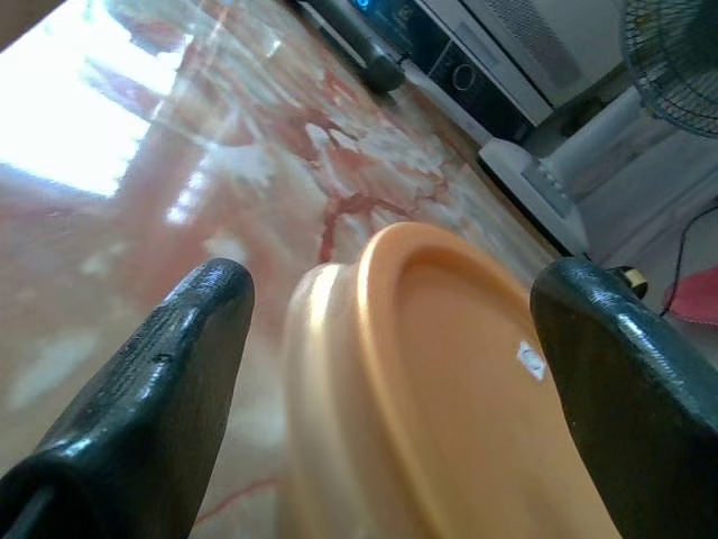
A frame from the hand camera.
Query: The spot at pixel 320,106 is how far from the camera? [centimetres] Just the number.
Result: 32.0
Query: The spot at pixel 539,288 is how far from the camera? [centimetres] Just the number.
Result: 9.4
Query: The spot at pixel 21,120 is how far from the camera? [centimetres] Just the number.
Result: 13.3
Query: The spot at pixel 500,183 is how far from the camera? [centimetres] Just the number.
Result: 62.5
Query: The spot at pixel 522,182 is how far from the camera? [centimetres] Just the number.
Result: 59.9
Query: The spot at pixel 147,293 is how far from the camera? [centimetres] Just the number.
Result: 13.0
